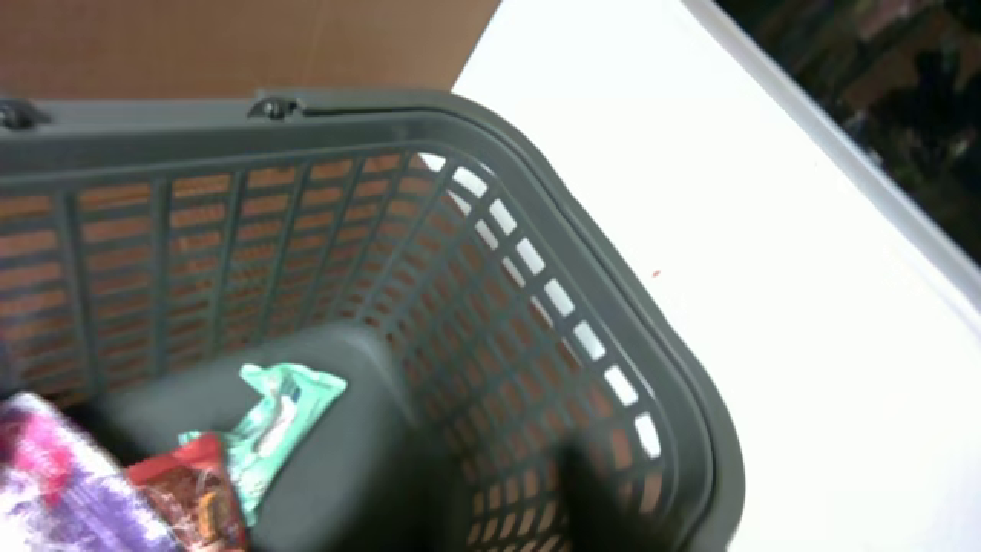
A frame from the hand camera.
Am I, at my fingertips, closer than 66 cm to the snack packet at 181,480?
Yes

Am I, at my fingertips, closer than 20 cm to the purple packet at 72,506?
No

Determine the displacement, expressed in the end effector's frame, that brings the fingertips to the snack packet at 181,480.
Left: 19.8 cm, down: 18.0 cm, forward: 15.1 cm

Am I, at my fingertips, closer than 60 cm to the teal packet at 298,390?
Yes

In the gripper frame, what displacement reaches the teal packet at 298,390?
Left: 16.2 cm, down: 19.1 cm, forward: 25.3 cm

